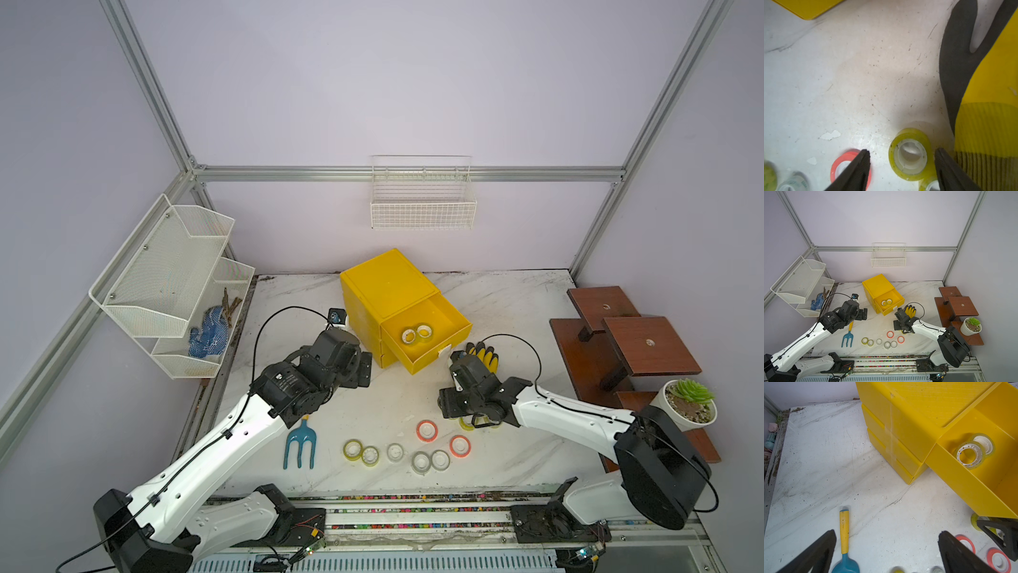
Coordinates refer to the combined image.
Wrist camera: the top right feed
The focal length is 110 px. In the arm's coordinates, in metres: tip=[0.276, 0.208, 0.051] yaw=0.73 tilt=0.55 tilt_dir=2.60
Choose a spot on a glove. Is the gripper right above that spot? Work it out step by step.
Glove: pixel (1014, 66)
Where the gripper would land: (905, 144)
Gap right in the picture ≈ 0.087 m
Gap up in the picture ≈ 0.069 m
Picture right, in the arm's axes = (cos(yaw), sin(yaw)) = (cos(0.73), sin(0.73)) = (0.745, 0.667)
Picture up, in the arm's axes = (-sin(yaw), cos(yaw)) = (-0.667, 0.745)
Move = gap right × picture right + gap up × picture up = 0.087 × (0.745, 0.667) + 0.069 × (-0.667, 0.745) = (0.019, 0.109) m
Target = tip + move = (0.276, 0.208) + (0.019, 0.109) = (0.295, 0.317) m
Distance to move = √(0.019² + 0.109²) = 0.111 m
Lined up (within 0.02 m)? 0.111 ≥ 0.02, so no
